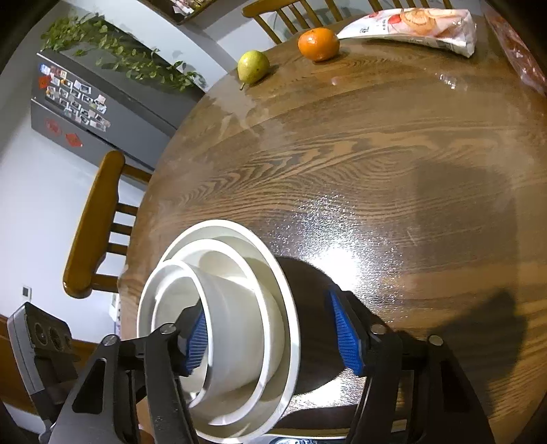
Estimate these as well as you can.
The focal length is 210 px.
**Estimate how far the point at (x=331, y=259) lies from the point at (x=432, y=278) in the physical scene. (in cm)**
Roughly 6.9 cm in a straight line.

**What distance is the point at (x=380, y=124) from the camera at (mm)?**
That's 146 mm.

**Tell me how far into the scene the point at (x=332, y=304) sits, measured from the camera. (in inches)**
Roughly 4.0 in from the viewpoint.

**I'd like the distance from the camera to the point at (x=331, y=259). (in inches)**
5.4 in or so.

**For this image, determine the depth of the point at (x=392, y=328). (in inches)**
It's 3.9 in away.

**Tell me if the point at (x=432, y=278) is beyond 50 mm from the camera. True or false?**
True

